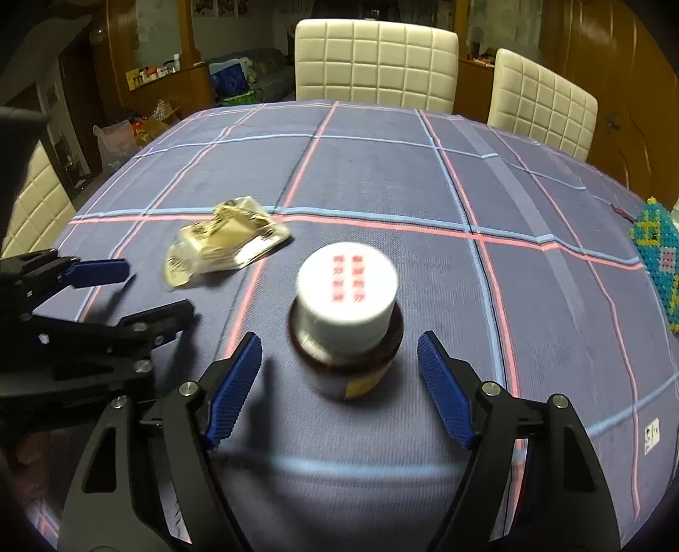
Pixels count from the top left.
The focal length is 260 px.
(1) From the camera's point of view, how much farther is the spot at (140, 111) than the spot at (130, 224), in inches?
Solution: around 53.6 inches
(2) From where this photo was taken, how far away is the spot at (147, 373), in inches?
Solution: around 2.8 inches
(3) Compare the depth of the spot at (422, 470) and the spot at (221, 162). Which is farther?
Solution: the spot at (221, 162)
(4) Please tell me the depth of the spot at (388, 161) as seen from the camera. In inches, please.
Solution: around 10.4 inches
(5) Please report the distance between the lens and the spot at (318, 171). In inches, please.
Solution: around 9.7 inches
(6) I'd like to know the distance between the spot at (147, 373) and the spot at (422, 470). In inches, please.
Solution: around 4.9 inches
